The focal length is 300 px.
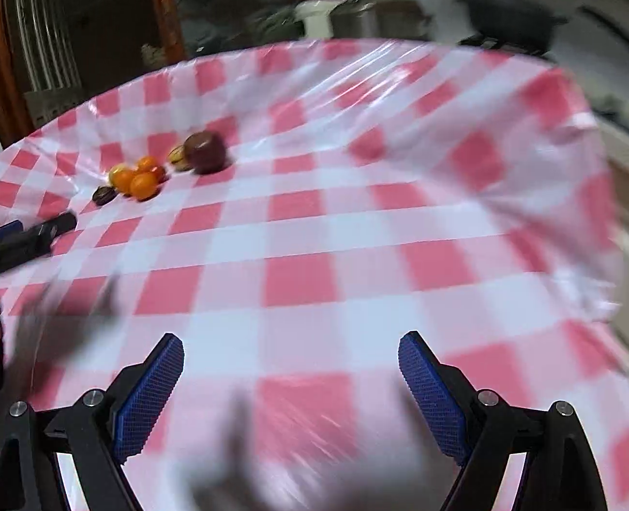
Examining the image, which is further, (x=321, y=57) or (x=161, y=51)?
(x=161, y=51)

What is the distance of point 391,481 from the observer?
0.117 meters

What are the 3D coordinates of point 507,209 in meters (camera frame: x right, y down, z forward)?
(0.194, -0.046, 0.251)

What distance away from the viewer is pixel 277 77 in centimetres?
41.8

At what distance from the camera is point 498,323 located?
0.181m

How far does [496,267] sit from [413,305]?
0.298 ft

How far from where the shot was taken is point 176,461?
0.416 feet

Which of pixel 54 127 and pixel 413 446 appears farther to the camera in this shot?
pixel 54 127

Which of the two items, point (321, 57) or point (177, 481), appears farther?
point (321, 57)

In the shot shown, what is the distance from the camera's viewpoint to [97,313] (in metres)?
0.217

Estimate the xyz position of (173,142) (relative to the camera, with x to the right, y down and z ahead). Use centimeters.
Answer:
(-24.2, -19.8, 45.0)

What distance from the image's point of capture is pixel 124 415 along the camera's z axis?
0.059 metres

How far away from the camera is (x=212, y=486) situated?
0.117m

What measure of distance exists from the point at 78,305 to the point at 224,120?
36.4cm

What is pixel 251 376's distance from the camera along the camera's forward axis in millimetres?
171

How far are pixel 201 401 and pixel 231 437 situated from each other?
0.031m

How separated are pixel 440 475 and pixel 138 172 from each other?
19.59 inches

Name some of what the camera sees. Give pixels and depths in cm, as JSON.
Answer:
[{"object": "orange fruits", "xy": [139, 182], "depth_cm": 36.0}, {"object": "cloth", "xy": [300, 275], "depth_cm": 23.6}]
